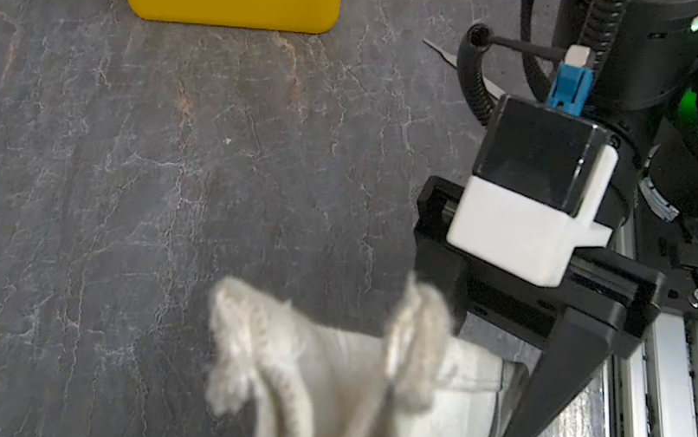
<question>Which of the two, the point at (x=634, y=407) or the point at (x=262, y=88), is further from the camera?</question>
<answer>the point at (x=262, y=88)</answer>
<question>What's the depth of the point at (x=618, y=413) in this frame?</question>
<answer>39.3 centimeters</answer>
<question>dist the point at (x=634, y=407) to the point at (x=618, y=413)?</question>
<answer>1.1 centimeters</answer>
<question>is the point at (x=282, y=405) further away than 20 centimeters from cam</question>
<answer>no</answer>
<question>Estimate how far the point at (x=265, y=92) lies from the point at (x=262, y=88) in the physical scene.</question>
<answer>0.5 centimeters</answer>
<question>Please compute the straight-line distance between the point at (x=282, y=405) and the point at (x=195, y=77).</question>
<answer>45.1 centimeters</answer>
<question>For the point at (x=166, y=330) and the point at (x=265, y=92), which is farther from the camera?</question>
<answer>the point at (x=265, y=92)</answer>
